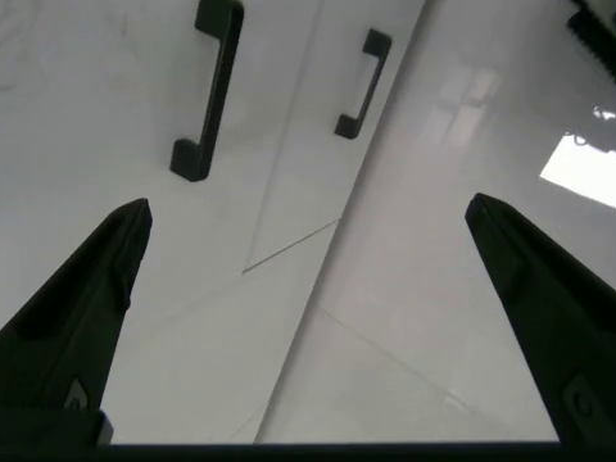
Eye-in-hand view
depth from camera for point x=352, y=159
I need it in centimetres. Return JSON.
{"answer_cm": 42.9}
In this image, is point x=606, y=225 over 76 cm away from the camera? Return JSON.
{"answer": false}
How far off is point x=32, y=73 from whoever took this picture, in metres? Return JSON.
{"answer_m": 0.161}
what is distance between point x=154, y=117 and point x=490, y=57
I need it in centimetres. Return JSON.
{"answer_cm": 46.5}
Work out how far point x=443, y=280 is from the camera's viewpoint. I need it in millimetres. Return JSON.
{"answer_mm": 639}
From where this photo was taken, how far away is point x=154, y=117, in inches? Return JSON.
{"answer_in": 8.5}
